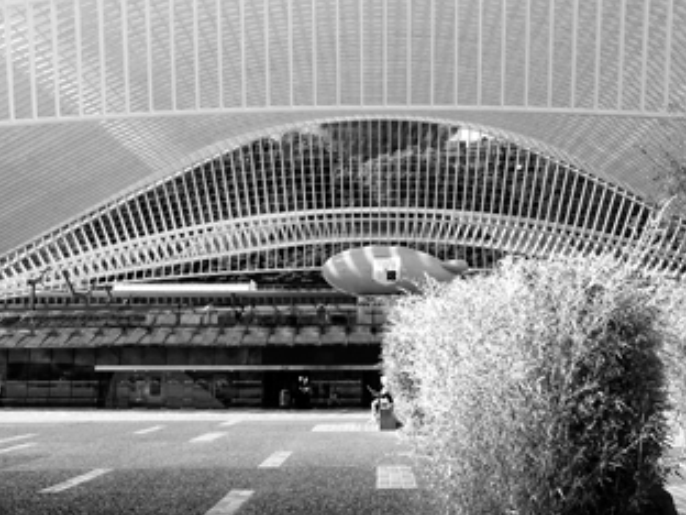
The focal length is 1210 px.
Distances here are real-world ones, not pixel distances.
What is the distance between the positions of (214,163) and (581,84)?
35503 mm

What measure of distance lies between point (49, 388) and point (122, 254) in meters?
32.5

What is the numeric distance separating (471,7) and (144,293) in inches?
1477

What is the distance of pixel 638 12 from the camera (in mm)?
42350

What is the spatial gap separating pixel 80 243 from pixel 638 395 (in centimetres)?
7466

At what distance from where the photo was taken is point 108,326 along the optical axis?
47.1 metres

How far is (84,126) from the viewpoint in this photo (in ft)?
184

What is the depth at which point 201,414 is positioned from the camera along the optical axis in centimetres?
3971

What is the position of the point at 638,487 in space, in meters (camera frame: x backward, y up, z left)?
(-6.16, -1.14, -1.49)

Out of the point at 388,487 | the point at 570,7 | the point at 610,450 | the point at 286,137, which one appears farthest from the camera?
the point at 286,137

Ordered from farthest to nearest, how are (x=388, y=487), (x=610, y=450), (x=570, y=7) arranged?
1. (x=570, y=7)
2. (x=388, y=487)
3. (x=610, y=450)

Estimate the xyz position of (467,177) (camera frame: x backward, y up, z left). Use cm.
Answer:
(-7845, 530, -813)

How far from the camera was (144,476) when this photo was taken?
16.6 m

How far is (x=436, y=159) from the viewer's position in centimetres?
7759

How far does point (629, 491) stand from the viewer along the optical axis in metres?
6.14

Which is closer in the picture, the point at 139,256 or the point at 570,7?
the point at 570,7

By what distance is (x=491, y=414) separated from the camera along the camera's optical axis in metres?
6.23

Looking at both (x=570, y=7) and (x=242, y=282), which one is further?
(x=242, y=282)

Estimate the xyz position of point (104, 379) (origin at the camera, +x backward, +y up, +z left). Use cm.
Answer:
(-4711, -454, 903)

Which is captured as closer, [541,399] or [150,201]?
[541,399]

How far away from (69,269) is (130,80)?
32.1m

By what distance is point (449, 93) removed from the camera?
49418 mm

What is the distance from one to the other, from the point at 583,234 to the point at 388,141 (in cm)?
1408
